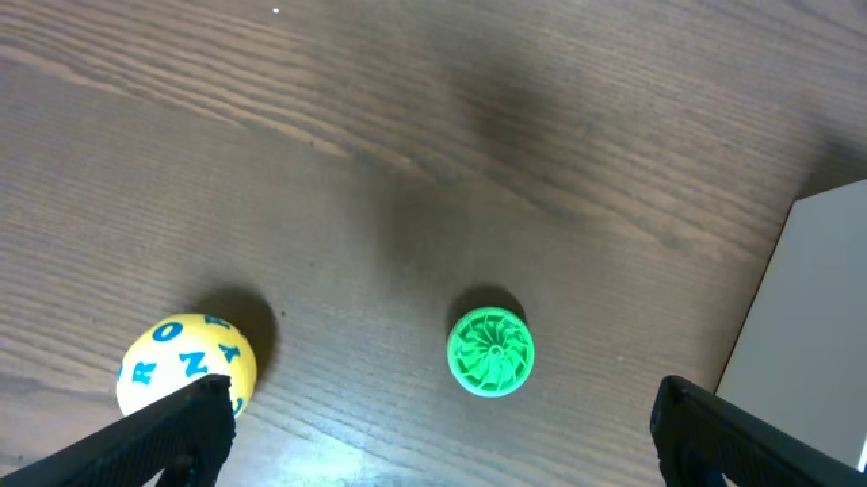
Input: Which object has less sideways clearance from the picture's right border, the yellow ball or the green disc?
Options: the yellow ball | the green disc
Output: the green disc
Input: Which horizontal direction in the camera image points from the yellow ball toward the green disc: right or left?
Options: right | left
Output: right
